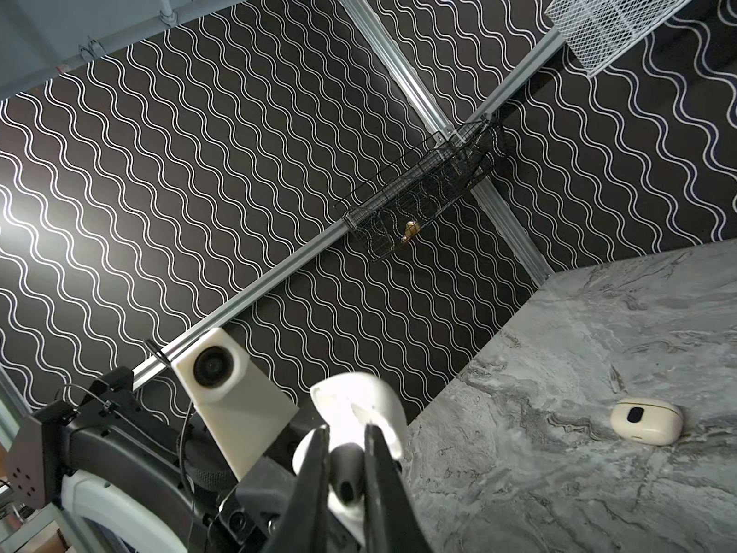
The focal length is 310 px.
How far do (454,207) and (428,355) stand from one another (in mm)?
358

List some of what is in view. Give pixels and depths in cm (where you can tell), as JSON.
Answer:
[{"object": "white earbud", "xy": [344, 472]}, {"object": "cream case", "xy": [646, 422], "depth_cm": 32.1}]

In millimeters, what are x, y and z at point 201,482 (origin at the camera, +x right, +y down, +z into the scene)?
(-141, 162, 253)

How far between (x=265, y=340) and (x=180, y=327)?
0.533ft

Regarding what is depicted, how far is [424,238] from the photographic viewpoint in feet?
2.533

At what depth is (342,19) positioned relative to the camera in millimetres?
791

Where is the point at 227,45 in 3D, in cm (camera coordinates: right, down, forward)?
(-32.9, -50.5, 68.3)

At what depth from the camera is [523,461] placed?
397 mm

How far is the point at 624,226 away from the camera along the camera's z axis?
63.9 centimetres

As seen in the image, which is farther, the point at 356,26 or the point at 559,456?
the point at 356,26

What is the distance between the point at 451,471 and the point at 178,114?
807mm

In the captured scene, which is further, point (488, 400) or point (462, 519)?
point (488, 400)

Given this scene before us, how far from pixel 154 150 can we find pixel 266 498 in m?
0.708

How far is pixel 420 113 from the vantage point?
816 mm

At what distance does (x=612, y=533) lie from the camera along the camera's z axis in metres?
0.283

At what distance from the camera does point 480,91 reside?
0.705 metres

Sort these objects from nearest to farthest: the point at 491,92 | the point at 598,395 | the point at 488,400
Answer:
the point at 598,395, the point at 488,400, the point at 491,92

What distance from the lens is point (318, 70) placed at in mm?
748
